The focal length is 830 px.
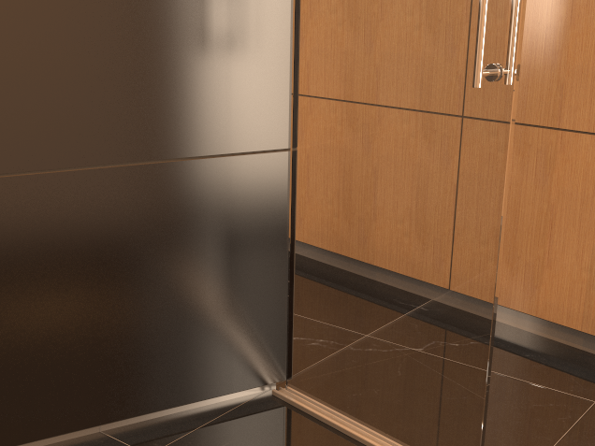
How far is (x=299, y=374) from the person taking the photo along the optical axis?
304cm

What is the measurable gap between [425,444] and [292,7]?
58.5 inches

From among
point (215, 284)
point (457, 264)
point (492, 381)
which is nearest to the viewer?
point (457, 264)

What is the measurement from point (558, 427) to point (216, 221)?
4.59ft

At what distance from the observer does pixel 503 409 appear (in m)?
3.06

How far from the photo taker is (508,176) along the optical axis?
7.43ft

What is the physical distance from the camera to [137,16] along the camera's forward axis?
250cm

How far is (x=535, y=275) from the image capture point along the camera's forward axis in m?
3.65

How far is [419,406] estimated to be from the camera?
2.62 meters

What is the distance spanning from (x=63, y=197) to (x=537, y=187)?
2.04 m

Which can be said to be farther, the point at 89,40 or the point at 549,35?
the point at 549,35

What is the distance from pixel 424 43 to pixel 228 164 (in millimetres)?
772

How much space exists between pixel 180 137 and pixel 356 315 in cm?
83

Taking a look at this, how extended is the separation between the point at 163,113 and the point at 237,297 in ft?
2.34

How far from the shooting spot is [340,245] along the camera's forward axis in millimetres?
2774

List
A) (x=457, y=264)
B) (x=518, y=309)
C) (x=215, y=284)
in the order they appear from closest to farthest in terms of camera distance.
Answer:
(x=457, y=264)
(x=215, y=284)
(x=518, y=309)

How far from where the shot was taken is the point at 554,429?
292 cm

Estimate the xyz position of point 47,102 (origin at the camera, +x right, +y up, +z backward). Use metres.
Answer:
(-0.73, 0.35, -2.41)

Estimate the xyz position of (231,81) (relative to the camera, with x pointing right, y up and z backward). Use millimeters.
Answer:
(-216, 460, -2713)

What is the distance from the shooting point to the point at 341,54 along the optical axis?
2.63 meters

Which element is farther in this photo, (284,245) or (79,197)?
(284,245)

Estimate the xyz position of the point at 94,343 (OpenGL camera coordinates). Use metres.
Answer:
(-0.66, -0.39, -2.67)
